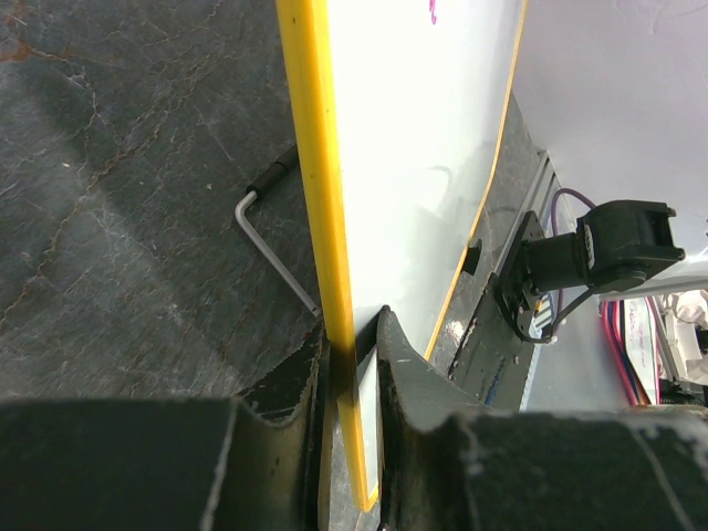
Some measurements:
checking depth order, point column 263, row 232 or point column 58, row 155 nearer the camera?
point column 58, row 155
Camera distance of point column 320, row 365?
4.0 in
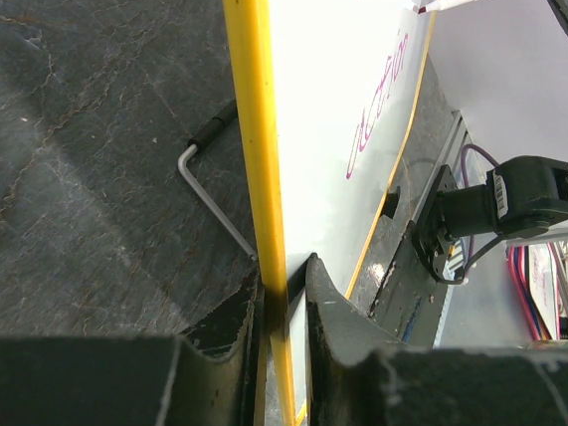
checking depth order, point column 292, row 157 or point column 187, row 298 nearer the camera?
point column 292, row 157
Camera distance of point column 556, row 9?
9.6 in
